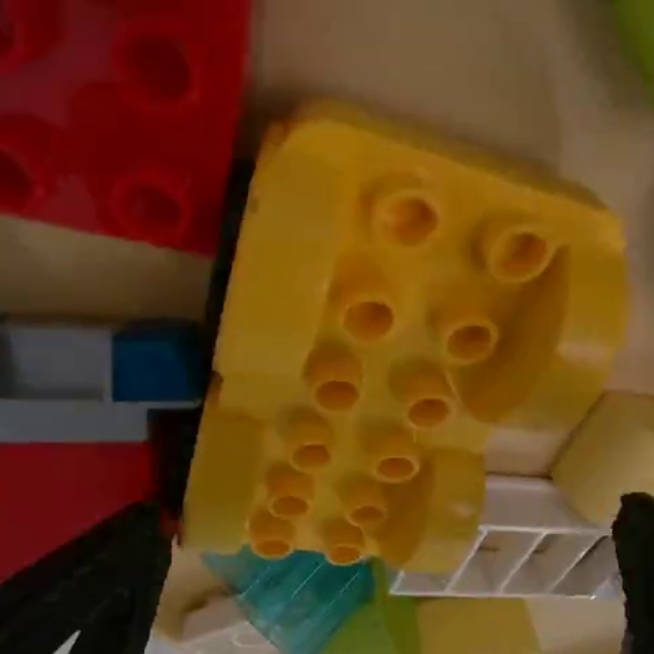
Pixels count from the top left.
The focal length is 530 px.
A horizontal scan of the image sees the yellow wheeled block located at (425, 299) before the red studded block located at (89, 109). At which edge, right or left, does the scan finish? left
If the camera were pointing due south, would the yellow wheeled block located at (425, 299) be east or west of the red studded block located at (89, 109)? west
